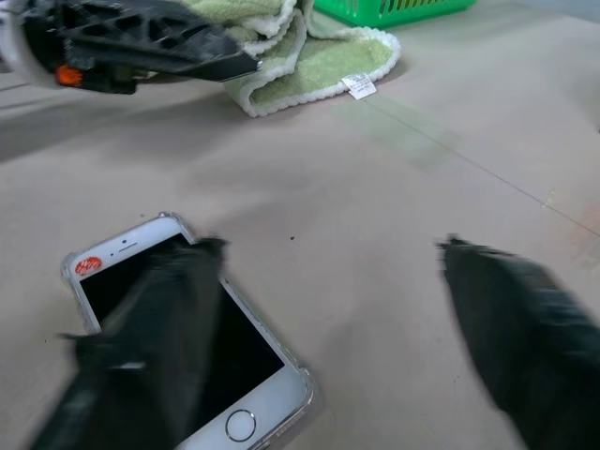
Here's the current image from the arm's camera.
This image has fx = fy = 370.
* **nearest to cam (the spot at <332, 274>|the spot at <470, 252>):** spot at <470, 252>
* **closer to camera (the spot at <296, 393> vs the spot at <447, 174>):** spot at <296, 393>
* **farther from lens, the spot at <157, 309> or the spot at <215, 252>:** spot at <215, 252>
* **depth of the spot at <476, 355> (inches):** 3
